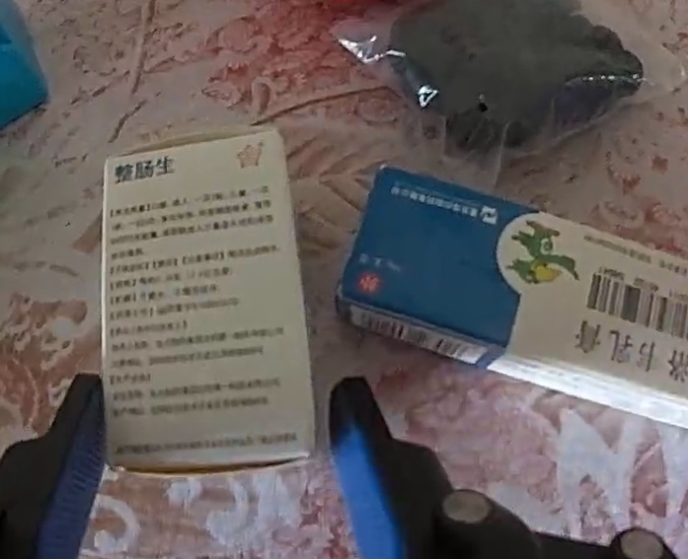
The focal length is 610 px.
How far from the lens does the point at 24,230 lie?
0.533ft

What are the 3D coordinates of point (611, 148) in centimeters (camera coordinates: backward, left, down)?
(-16.2, -7.9, -3.6)

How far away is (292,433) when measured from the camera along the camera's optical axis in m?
0.095

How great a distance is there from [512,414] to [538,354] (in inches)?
1.02

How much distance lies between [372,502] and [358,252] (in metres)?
0.058

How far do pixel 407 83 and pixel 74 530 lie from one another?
12.8cm

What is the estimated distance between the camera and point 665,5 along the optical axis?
0.582ft

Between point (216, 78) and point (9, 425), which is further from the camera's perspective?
point (216, 78)

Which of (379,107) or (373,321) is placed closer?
(373,321)

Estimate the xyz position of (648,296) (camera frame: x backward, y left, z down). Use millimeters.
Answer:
(-125, -69, 5)

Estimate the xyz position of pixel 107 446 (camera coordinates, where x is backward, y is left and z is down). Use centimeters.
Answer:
(-10.3, 4.2, 3.1)

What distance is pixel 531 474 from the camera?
138 millimetres

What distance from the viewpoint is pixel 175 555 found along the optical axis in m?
0.135

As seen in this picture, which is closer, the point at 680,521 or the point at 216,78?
the point at 680,521

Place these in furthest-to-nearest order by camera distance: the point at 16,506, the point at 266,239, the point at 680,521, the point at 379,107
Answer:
the point at 379,107, the point at 680,521, the point at 266,239, the point at 16,506

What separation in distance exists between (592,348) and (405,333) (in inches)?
1.68

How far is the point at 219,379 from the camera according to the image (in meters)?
0.095

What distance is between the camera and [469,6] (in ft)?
0.513

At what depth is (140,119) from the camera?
6.75 inches

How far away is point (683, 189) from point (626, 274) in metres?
0.054

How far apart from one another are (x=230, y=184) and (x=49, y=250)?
8.7cm

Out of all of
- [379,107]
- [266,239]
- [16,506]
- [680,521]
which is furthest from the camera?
[379,107]

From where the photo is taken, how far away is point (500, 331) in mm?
124
